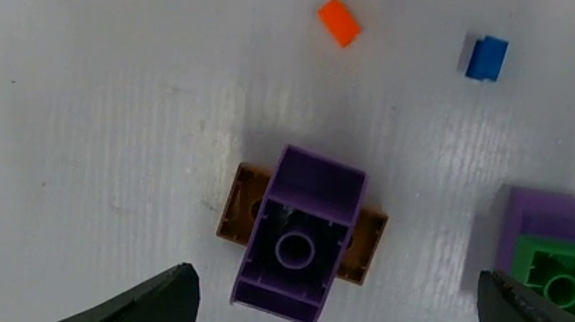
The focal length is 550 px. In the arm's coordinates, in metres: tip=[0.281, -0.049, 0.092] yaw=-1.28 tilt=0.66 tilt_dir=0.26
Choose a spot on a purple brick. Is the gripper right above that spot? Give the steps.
Purple brick: pixel (309, 212)
Spot straight below the gripper: (339, 245)
Gap right in the picture ≈ -0.010 m
Gap up in the picture ≈ 0.011 m
Picture right, in the arm's axes = (cos(yaw), sin(yaw)) = (cos(-1.28), sin(-1.28)) = (0.287, -0.958)
Picture up, in the arm's axes = (-sin(yaw), cos(yaw)) = (0.958, 0.287)
Move = gap right × picture right + gap up × picture up = -0.010 × (0.287, -0.958) + 0.011 × (0.958, 0.287) = (0.008, 0.013) m
Goal = tip + move = (0.281, -0.049) + (0.008, 0.013) = (0.289, -0.036) m
Distance to move = √(0.008² + 0.013²) = 0.015 m
Lined up (within 0.02 m)? 0.015 < 0.02, so yes
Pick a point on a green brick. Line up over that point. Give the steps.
Green brick: pixel (567, 272)
Spot straight below the gripper: (339, 245)
Gap right in the picture ≈ 0.085 m
Gap up in the picture ≈ -0.014 m
Picture right, in the arm's axes = (cos(yaw), sin(yaw)) = (cos(-1.28), sin(-1.28)) = (0.287, -0.958)
Picture up, in the arm's axes = (-sin(yaw), cos(yaw)) = (0.958, 0.287)
Move = gap right × picture right + gap up × picture up = 0.085 × (0.287, -0.958) + (-0.014) × (0.958, 0.287) = (0.011, -0.085) m
Goal = tip + move = (0.281, -0.049) + (0.011, -0.085) = (0.292, -0.134) m
Distance to move = √(0.011² + (-0.085)²) = 0.086 m
Already lined up (within 0.02 m)? 0.086 ≥ 0.02, so no
